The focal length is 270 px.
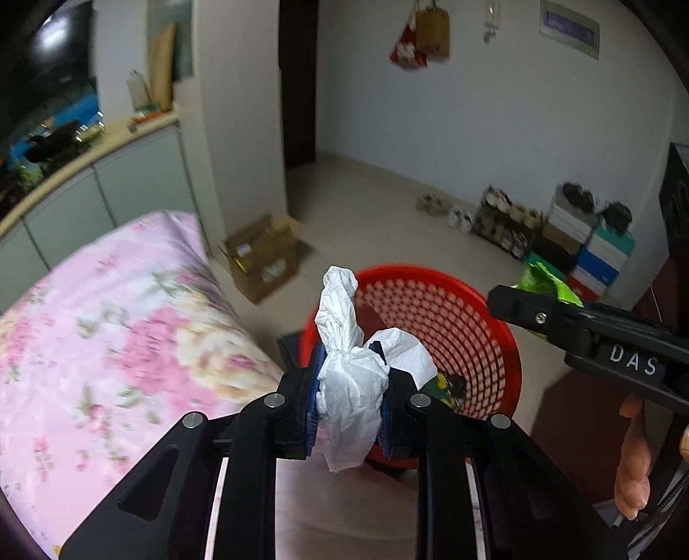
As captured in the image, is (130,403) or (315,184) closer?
(130,403)

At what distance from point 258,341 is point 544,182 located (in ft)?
5.88

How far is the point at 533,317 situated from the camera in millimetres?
98

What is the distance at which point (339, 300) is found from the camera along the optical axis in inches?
4.48

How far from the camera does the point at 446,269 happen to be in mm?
1283

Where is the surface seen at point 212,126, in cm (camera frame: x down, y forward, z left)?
(-51.3, 66.5, 42.3)

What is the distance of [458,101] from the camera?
4.113 feet

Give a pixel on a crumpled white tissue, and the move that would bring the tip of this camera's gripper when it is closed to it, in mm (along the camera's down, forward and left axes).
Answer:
[351,379], offset (-6, -53, -3)

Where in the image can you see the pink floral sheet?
(108, 328)

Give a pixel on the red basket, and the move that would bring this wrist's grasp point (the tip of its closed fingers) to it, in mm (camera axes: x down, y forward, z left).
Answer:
(452,310), offset (-7, 157, -126)

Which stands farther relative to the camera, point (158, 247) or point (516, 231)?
point (516, 231)

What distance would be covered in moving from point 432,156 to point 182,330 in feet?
6.14

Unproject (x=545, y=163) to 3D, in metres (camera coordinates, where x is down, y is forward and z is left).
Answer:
(-0.736, 1.124, -1.213)

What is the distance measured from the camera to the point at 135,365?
162 millimetres

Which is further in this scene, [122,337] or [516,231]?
[516,231]

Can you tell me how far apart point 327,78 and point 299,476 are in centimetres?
234.0

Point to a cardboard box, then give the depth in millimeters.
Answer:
(265, 259), 990 millimeters

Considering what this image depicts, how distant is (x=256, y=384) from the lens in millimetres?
172

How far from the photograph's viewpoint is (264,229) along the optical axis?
1.06 meters

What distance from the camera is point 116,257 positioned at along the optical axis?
0.25m

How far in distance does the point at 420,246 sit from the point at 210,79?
1255 millimetres
